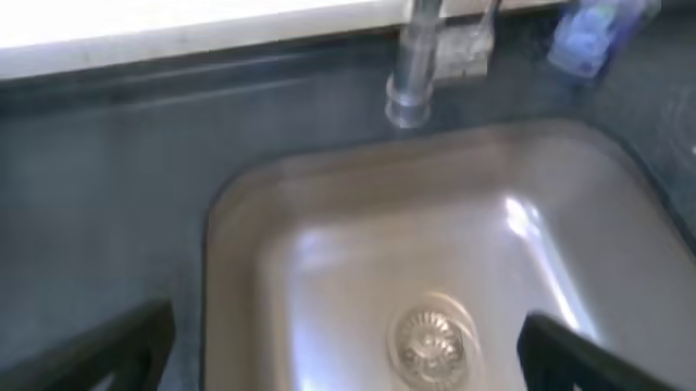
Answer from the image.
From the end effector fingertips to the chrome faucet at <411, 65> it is 28.9 cm.
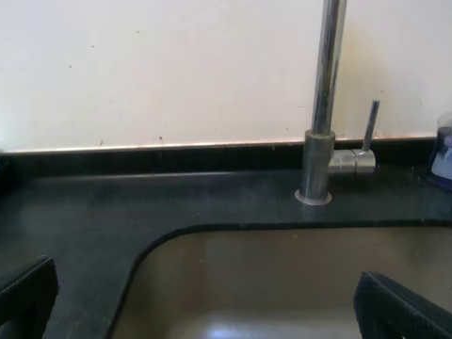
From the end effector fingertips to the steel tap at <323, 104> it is 33.2 cm.
